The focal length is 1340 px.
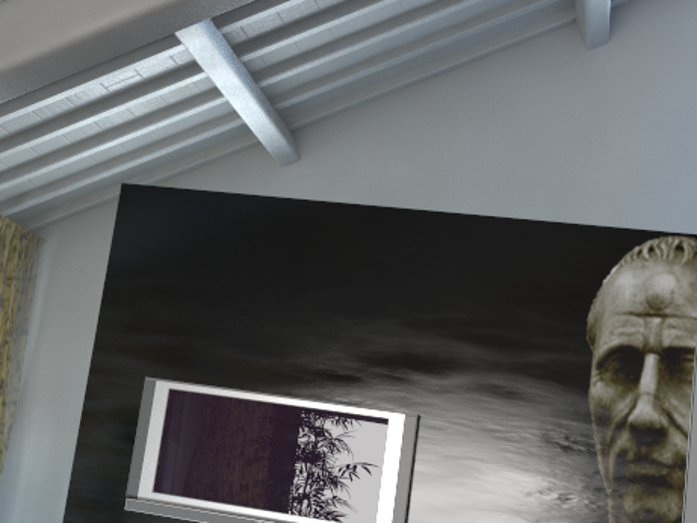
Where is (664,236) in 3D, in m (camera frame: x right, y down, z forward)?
(1.43, -0.12, 6.32)

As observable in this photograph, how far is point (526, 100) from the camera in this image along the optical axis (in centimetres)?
829

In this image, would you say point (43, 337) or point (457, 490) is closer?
point (457, 490)

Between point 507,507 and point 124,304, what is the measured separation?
2084mm

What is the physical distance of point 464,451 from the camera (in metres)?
6.27

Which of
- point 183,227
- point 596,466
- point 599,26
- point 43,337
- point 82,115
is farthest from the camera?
point 43,337

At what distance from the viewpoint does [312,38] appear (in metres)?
7.41

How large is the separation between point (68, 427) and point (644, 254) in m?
3.86

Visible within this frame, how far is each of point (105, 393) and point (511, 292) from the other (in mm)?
2039

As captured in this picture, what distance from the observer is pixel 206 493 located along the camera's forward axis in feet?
20.9

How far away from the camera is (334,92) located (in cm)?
829

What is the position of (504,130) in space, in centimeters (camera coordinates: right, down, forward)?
(94, -80, 828)

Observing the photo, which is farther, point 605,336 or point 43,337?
point 43,337

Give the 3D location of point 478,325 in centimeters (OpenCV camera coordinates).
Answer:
(60, 30, 637)

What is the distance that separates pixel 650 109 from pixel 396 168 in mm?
1533

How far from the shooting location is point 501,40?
27.2ft

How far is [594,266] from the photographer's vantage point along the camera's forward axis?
6342 mm

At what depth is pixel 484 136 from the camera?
8291 millimetres

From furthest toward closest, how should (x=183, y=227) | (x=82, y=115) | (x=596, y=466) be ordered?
(x=82, y=115), (x=183, y=227), (x=596, y=466)

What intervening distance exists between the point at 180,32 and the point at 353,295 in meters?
1.50

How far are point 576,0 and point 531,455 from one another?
9.70 ft

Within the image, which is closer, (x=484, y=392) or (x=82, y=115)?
(x=484, y=392)

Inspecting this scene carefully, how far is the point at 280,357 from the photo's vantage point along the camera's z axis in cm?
650
